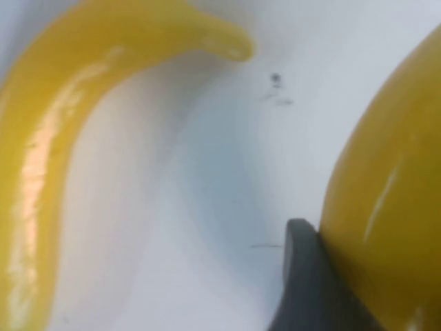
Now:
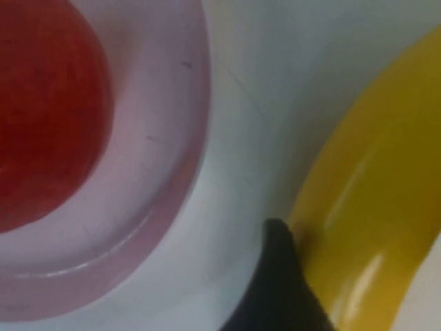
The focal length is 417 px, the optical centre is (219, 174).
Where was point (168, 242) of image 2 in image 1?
out of view
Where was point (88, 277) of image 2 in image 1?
out of view
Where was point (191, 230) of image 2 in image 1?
out of view
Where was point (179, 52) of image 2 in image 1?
out of view
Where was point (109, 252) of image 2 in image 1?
out of view
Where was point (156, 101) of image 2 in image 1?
out of view
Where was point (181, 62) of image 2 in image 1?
out of view
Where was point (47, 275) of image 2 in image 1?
out of view
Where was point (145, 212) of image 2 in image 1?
out of view
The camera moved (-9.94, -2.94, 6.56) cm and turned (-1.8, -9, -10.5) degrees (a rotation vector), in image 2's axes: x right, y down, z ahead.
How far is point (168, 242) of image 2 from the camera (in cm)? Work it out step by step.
Same point in image 1: out of view, so can't triangulate
Depth by eye: about 17.2 cm
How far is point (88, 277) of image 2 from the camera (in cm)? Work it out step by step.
Same point in image 1: out of view, so can't triangulate
Depth by eye: about 17.8 cm
